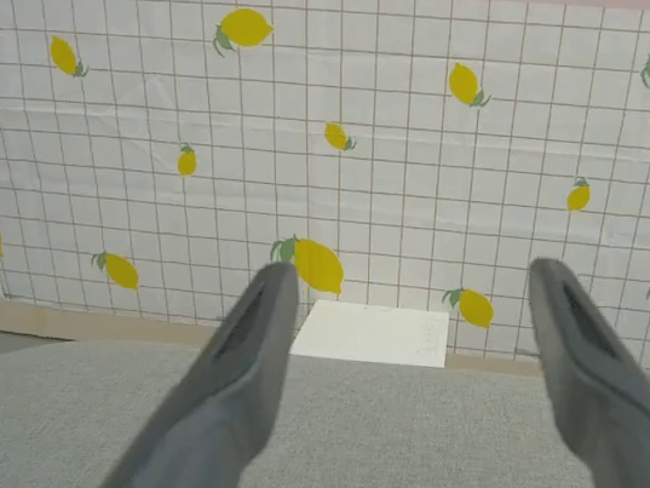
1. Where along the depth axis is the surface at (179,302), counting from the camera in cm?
106.5 centimetres.
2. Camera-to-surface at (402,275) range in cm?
95.1 centimetres.
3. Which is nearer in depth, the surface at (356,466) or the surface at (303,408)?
The surface at (356,466).
